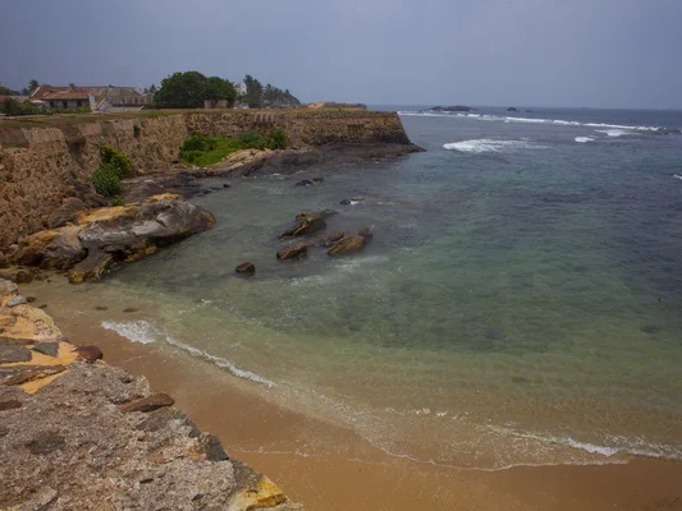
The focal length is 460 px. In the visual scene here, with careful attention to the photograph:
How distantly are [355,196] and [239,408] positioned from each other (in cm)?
2574

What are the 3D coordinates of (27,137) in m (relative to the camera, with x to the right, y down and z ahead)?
(-16.71, -6.31, 24.78)

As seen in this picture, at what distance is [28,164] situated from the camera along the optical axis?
24052mm

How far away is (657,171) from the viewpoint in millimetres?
46094

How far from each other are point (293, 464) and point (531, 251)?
17.2 meters

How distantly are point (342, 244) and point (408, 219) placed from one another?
24.2 ft

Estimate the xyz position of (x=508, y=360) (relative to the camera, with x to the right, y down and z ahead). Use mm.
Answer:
(4847, 3051, 13289)

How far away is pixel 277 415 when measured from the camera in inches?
438

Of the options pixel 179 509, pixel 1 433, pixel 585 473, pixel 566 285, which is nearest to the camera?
pixel 179 509

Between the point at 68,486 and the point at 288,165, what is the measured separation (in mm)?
42869

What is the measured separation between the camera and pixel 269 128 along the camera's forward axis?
54.4 m

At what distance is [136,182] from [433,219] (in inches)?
837

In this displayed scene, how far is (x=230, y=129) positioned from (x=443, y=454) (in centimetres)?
4930

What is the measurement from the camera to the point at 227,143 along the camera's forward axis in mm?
49936

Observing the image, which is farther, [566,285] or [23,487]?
[566,285]

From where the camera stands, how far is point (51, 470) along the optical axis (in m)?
6.37

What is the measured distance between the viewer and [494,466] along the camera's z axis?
9.57m

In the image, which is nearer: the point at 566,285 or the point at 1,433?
the point at 1,433

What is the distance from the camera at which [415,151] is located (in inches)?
2433

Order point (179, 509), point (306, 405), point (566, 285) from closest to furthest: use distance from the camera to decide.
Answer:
point (179, 509) < point (306, 405) < point (566, 285)

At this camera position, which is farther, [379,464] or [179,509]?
[379,464]

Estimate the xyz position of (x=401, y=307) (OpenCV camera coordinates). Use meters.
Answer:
(2.20, 1.90, 16.87)

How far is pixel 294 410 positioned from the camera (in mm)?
11317
